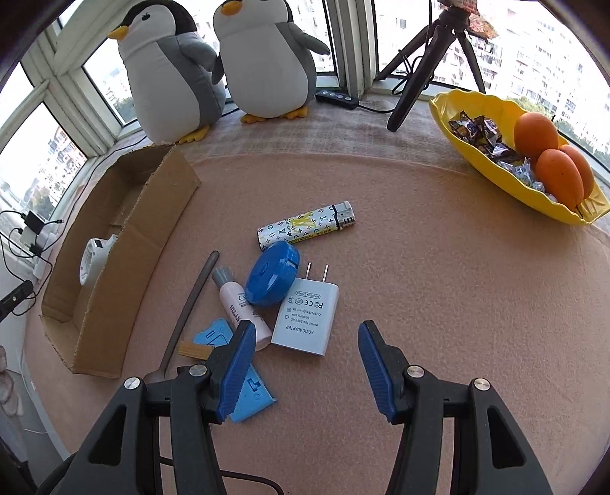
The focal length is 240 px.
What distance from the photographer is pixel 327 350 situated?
0.154 metres

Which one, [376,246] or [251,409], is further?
[376,246]

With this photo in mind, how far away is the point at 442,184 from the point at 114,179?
1.419ft

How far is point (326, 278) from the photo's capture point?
0.176m

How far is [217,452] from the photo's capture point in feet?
0.425

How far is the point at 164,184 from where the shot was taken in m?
0.197

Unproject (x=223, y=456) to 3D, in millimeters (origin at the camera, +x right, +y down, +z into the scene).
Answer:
(-64, 147, 128)

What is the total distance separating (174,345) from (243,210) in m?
0.142

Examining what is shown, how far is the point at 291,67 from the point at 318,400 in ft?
1.130

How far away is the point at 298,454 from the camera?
124 millimetres

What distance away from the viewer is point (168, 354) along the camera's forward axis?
0.549 feet

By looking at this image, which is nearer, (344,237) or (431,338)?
(431,338)

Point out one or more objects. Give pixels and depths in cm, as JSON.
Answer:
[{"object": "white adapter", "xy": [307, 318], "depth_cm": 14.4}]

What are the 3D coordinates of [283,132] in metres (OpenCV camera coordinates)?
(-0.030, -0.173, 0.272)

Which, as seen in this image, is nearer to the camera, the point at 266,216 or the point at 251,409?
the point at 251,409

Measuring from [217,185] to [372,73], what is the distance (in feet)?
0.924

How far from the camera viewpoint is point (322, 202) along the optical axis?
0.208 meters

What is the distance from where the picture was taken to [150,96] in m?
0.236
